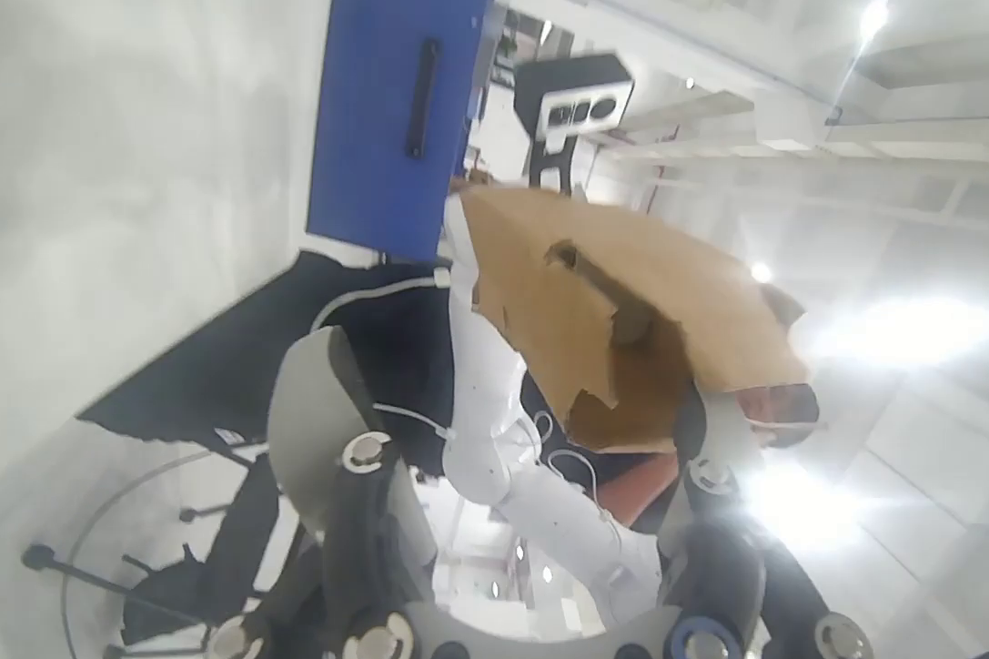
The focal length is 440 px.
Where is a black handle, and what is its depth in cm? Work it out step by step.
Location: (428, 57)
Edges: (412, 158), (432, 38)
Size in the image = √((432 − 412)² + (158 − 38)²) = 122 px
Real size ≈ 13.5 cm
Distance from the camera = focal length × real size ÷ size in the image = 440 × 13.5 ÷ 122 = 48.7 cm
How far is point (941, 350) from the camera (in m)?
4.411
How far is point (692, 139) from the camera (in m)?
6.669
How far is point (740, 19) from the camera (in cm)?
501.6
